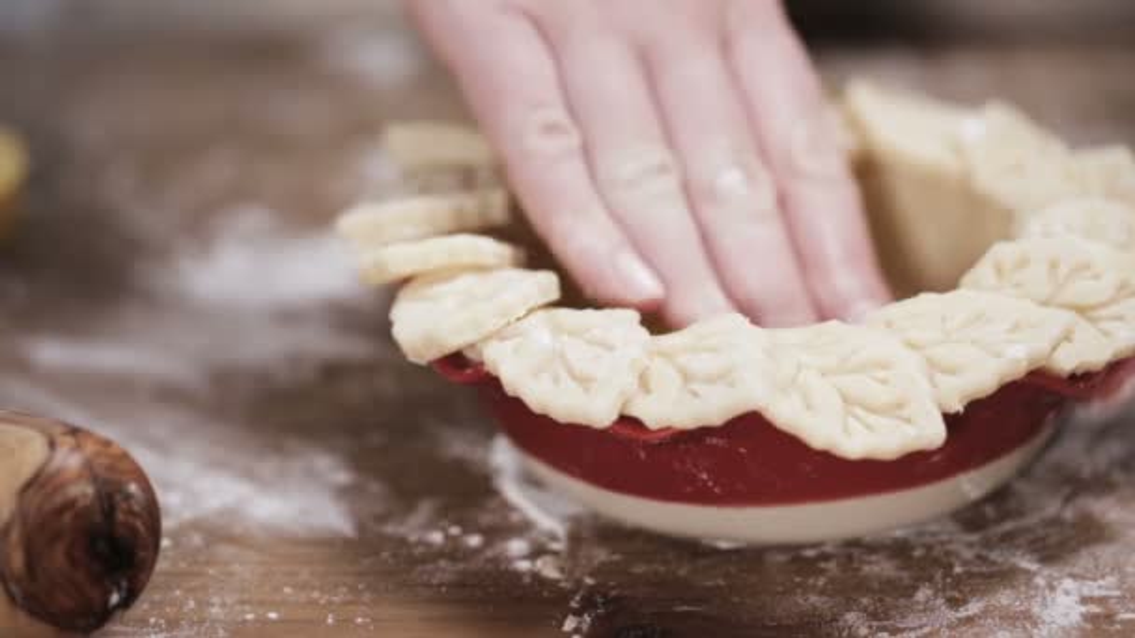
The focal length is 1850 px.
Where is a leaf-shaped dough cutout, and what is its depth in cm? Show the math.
Location: (975, 340)
Edges: (868, 323), (1061, 342)
Size in pixels = √((1061 - 868)² + (342 - 323)²) = 194 px
True size ≈ 5.0 cm
Distance = focal length × true size / size in pixels = 1850 × 5.0 / 194 = 47.7 cm
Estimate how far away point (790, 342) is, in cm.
48.7
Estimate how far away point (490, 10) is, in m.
0.564
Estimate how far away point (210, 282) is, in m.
0.711
